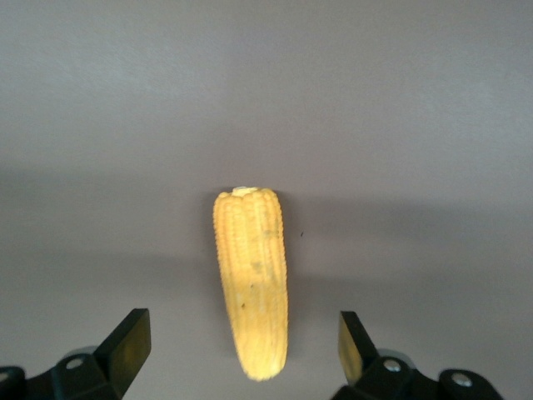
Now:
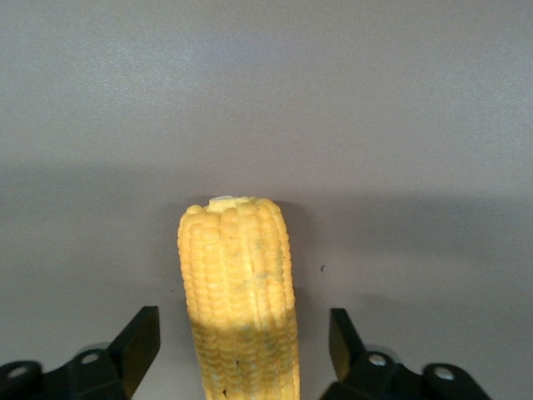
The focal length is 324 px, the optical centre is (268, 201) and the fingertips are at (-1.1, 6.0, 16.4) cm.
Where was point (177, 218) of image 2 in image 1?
[208, 201]
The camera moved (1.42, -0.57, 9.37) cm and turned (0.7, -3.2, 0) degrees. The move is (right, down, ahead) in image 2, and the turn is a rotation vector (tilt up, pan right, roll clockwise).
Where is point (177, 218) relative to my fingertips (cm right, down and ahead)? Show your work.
In image 1: (208, 201)
Lens distortion: small
Without the rotation = (208, 201) rotated by (-0.7, 3.2, 0) degrees = (227, 205)
Disparity in x = 227 - 177 = 50 px
Pixels from centre = 227 - 268 = -41 px
Depth = (focal length · move right - pixels from centre · move ahead) / disparity = (324 · 1.42 - (-41) · 9.37) / 50 = (460.08 - (-384.17)) / 50 = 844.25 / 50 = 16.9 cm
Right of the camera = (x - centre x) · depth / focal length = (177 - 268) · 16.9 / 324 = -4.7 cm
Down from the camera = (y - centre y) · depth / focal length = (218 - 201) · 16.9 / 324 = 0.9 cm
From the fingertips = (right, down, depth) - fingertips = (-4.7, 0.9, 16.9) - (-1.1, 6.0, 16.4) = (-3.6, -5.1, 0.5) cm
Is that point where the fingertips would close? no
